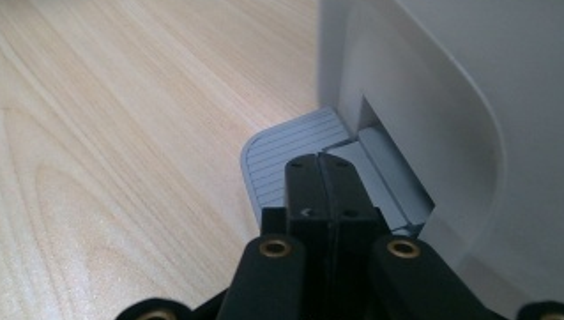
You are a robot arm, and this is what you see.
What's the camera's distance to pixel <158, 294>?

I'd estimate 11.2 cm.

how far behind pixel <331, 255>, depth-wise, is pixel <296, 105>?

Pixel <296, 105> is 8.6 cm farther back.

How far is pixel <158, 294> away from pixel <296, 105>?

About 8.9 cm, straight-line.

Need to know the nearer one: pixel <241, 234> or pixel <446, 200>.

It's pixel <446, 200>.

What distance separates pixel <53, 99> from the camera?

Roughly 16.1 cm.

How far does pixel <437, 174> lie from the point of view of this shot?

About 8.4 cm.

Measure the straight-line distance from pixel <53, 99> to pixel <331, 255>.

Straight line: 14.4 cm.

